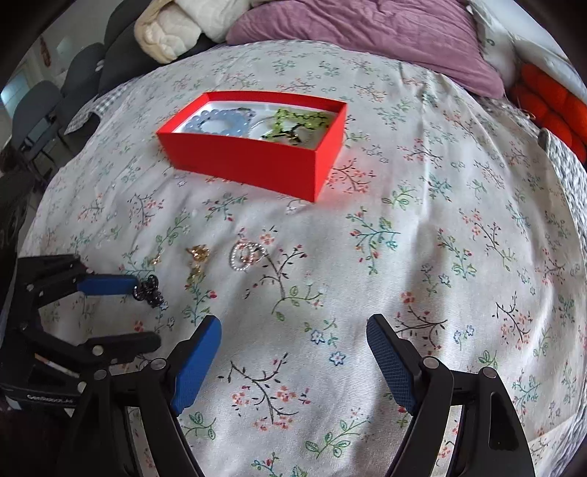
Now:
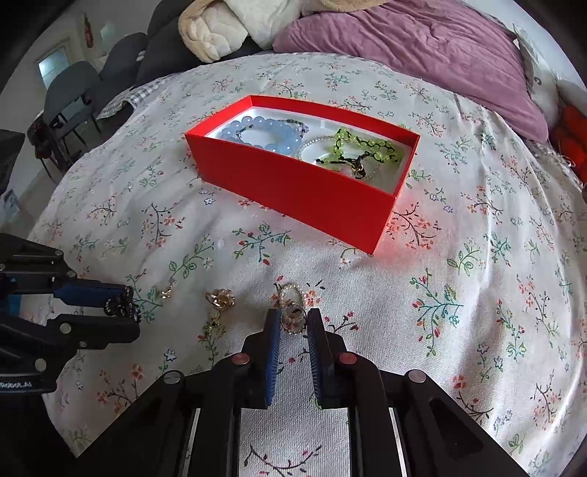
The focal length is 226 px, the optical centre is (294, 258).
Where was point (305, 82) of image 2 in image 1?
[255, 72]
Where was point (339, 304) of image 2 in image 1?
[289, 240]
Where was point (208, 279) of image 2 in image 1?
[187, 241]
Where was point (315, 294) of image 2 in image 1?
[270, 236]
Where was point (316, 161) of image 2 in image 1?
[261, 138]
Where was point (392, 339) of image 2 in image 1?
[335, 262]
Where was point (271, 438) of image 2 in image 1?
[246, 350]
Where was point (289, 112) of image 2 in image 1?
[239, 102]
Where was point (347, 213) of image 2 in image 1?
[286, 171]
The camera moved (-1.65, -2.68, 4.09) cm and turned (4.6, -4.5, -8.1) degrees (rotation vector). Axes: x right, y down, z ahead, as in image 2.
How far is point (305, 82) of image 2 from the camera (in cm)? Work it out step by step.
In image 1: (255, 72)
Lens distortion: too large to triangulate
Depth ≈ 28.7 cm
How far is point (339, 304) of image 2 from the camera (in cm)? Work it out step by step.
In image 1: (289, 240)
Lens distortion: small
Without the rotation = (289, 240) rotated by (-4.6, 4.5, 8.1) degrees = (308, 259)
Disparity in y = 259 - 304 = -45 px
Pixels from centre = 259 - 258 = 1 px
Depth = (focal length * move down - pixels from centre * move ahead) / disparity = (226 * (-2.68) - 1 * 4.09) / (-45) = (-605.68 - 4.09) / (-45) = -609.77 / (-45) = 13.6 cm
